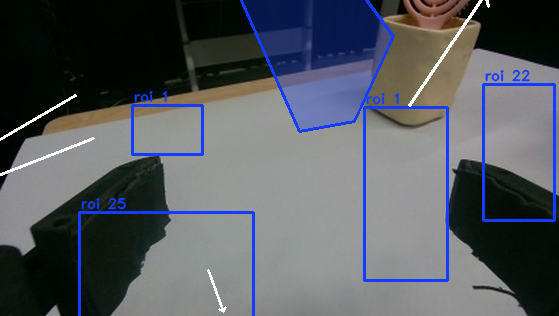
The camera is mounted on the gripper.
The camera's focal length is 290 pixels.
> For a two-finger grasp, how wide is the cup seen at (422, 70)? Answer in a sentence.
The breadth of the cup seen at (422, 70) is about 9.7 cm.
